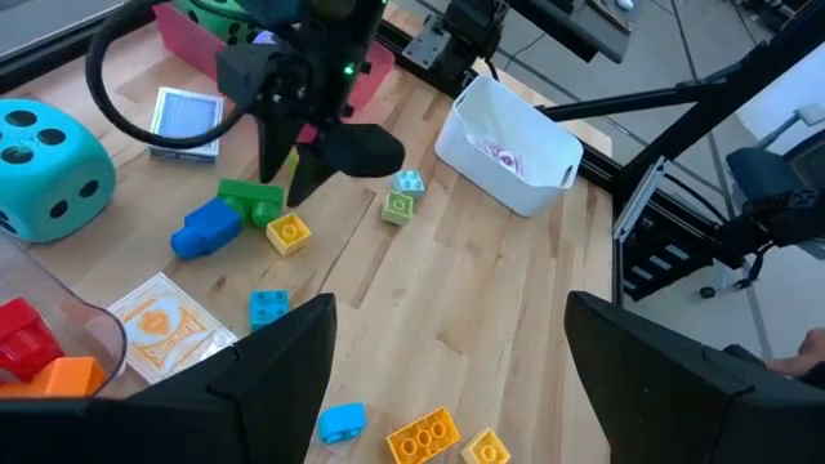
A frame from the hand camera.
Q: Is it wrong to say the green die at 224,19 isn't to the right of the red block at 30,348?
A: Yes
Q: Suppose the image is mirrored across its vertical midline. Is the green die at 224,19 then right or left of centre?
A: Right
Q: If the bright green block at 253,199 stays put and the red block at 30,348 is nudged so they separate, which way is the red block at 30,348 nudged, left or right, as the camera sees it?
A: Left
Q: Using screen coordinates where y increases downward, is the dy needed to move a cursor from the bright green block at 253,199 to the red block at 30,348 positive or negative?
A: Positive
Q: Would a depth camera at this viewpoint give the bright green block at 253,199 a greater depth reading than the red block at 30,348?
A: Yes
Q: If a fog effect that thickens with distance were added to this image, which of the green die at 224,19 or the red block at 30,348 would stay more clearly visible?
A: The red block
